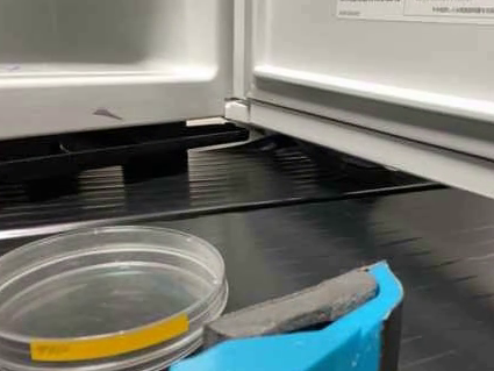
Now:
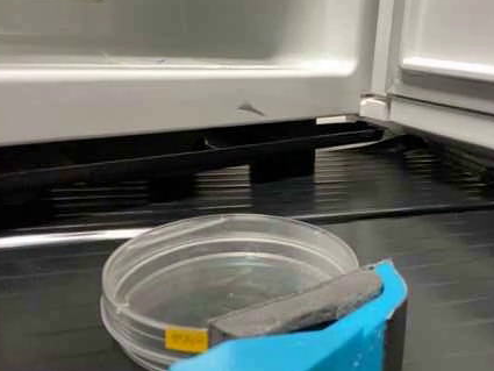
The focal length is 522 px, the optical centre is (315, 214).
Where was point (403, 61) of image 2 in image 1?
[255, 68]
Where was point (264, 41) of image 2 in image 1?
[131, 45]
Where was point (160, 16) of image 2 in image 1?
[28, 19]
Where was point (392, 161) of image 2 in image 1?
[263, 159]
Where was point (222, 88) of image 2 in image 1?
[78, 96]
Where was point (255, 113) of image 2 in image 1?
[114, 118]
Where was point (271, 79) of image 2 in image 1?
[129, 86]
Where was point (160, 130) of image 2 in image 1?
[15, 138]
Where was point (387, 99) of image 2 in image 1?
[247, 103]
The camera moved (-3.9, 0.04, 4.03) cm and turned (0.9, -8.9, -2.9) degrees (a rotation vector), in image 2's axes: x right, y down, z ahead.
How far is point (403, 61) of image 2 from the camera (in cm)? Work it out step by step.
In image 1: (255, 68)
Lens distortion: small
With the camera's turn undone = (255, 68) rotated by (-0.9, 8.9, 2.9) degrees = (344, 77)
Shift in x = 344 − 403 = -59 px
Pixels from centre = 344 − 315 = 29 px
Depth = (focal length × move right − pixels from centre × move ahead) ÷ shift = (522 × (-3.9) − 29 × 4.03) ÷ (-59) = (-2035.8 − 116.87) ÷ (-59) = -2152.67 ÷ (-59) = 36.5 cm
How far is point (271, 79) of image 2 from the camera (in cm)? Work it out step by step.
In image 1: (129, 86)
Lens distortion: small
With the camera's turn undone = (129, 86) rotated by (-0.9, 8.9, 2.9) degrees = (223, 93)
Shift in x = 223 − 271 = -48 px
Pixels from centre = 223 − 315 = -92 px
Depth = (focal length × move right − pixels from centre × move ahead) ÷ shift = (522 × (-3.9) − (-92) × 4.03) ÷ (-48) = (-2035.8 − (-370.76)) ÷ (-48) = -1665.04 ÷ (-48) = 34.7 cm
